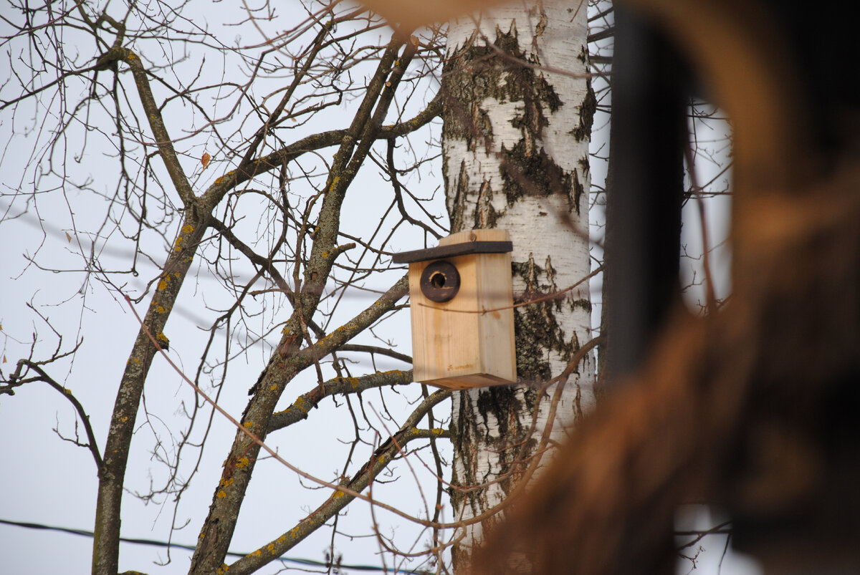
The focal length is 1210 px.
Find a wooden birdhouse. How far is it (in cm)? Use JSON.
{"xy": [463, 310], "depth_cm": 225.2}
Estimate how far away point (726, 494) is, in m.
1.062
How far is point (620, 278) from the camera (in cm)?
112.1
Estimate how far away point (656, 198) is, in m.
1.113
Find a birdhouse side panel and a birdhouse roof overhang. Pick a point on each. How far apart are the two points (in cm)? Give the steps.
Birdhouse side panel: at (496, 316), depth: about 224.7 cm
Birdhouse roof overhang: at (452, 251), depth: about 230.6 cm
Gap in the image plane: about 14.5 cm
Depth gap = 230.6 - 224.7 = 5.9 cm
Straight-line distance = sqrt(gap in the image plane^2 + depth gap^2) = sqrt(14.5^2 + 5.9^2) = 15.7 cm
